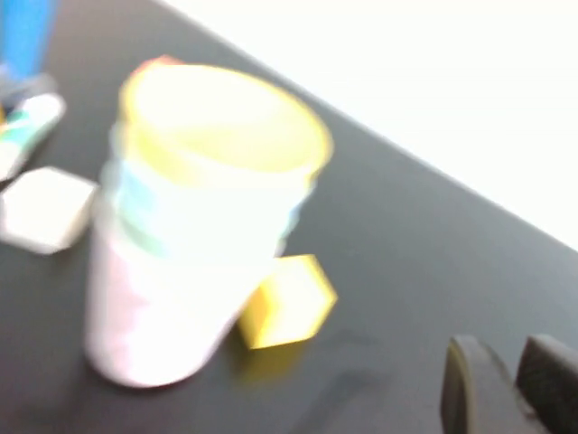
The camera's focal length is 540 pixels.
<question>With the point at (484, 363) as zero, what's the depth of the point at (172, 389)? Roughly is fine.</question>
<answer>about 7 in</answer>
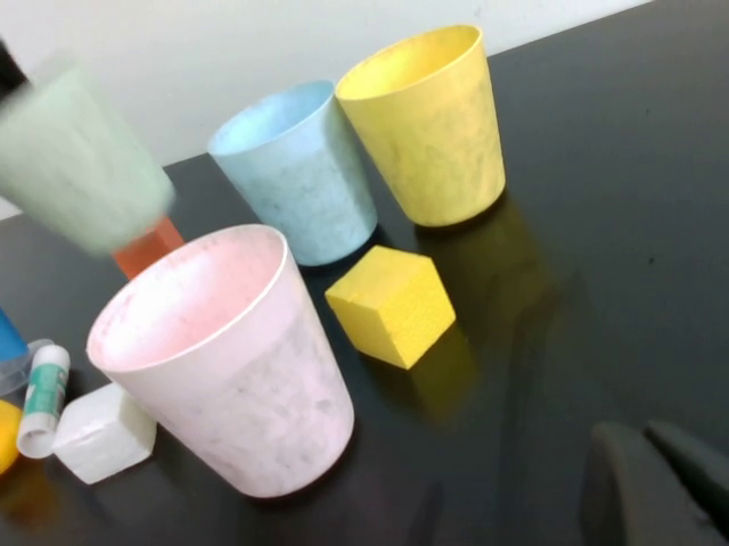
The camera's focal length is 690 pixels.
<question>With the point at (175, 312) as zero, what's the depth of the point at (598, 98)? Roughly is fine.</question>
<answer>about 6 in</answer>
